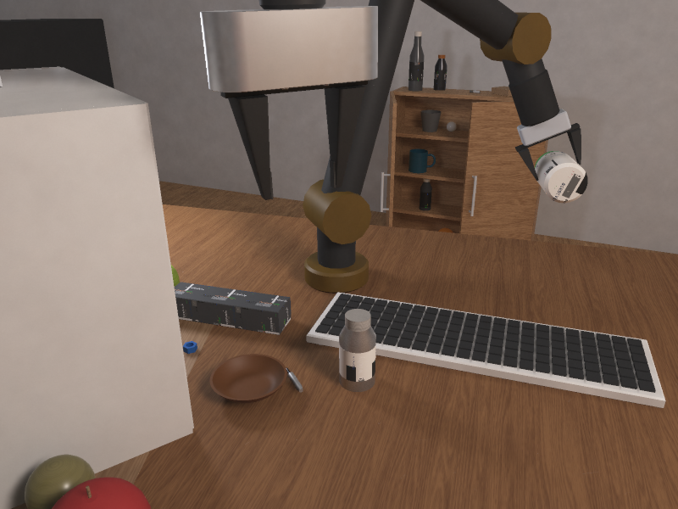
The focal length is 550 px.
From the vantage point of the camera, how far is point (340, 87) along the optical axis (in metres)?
0.44

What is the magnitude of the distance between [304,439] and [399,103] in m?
2.04

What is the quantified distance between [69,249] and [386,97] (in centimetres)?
51.2

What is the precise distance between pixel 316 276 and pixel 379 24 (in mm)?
382

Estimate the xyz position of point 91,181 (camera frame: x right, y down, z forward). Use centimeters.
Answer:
(-20.2, -5.9, 45.2)

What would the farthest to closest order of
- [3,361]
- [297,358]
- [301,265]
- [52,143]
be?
[301,265], [297,358], [3,361], [52,143]

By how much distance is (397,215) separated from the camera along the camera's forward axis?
8.696 feet

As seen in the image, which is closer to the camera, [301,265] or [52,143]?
[52,143]

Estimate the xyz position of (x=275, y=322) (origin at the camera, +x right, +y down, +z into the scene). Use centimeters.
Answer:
(-8.8, 9.4, 76.6)

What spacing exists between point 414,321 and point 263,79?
46.2 centimetres

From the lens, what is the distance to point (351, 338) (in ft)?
2.08

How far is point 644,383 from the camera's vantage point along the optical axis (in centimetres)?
64.5

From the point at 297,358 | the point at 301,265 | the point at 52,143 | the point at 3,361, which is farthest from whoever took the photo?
the point at 301,265

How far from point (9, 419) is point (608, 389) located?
24.34 inches

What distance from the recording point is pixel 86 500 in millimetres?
422

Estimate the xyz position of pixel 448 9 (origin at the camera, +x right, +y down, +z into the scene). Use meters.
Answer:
(0.165, -0.367, 0.832)

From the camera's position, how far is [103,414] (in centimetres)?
52.9

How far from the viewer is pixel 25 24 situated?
209.1cm

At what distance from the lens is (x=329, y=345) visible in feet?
2.44

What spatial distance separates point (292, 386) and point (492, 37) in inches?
25.23

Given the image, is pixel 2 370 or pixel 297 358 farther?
pixel 297 358

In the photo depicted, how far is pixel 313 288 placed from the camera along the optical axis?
0.89 metres
